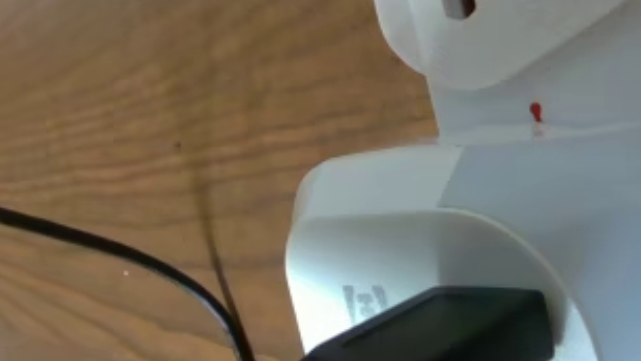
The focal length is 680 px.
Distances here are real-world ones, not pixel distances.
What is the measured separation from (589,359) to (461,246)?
19 millimetres

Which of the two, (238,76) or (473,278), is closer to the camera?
(473,278)

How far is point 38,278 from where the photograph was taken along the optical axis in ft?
1.238

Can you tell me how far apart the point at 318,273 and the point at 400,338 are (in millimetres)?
36

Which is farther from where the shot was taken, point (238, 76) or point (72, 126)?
point (72, 126)

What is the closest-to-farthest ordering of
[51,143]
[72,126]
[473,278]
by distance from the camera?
[473,278] < [72,126] < [51,143]

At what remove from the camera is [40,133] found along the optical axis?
0.324m

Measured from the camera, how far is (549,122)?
0.105 m

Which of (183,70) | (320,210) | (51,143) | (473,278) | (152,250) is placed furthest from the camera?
(51,143)

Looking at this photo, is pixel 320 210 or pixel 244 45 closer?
pixel 320 210

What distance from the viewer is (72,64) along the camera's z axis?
0.283 meters

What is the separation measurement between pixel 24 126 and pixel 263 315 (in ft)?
0.588

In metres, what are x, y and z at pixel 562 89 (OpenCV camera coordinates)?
(0.037, -0.014, 0.101)

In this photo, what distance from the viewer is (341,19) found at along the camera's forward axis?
0.554ft

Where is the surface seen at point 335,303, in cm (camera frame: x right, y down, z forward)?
(0.2, 1.8, 10.1)

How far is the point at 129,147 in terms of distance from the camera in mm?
266

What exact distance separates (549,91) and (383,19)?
0.106 feet

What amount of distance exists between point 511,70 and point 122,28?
176mm

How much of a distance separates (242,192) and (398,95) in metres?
0.075

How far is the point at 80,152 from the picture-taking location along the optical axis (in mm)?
299

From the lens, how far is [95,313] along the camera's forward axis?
0.333 meters

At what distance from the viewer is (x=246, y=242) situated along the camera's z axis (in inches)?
8.78

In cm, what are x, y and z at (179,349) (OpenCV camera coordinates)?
(-5.6, 6.8, 27.8)
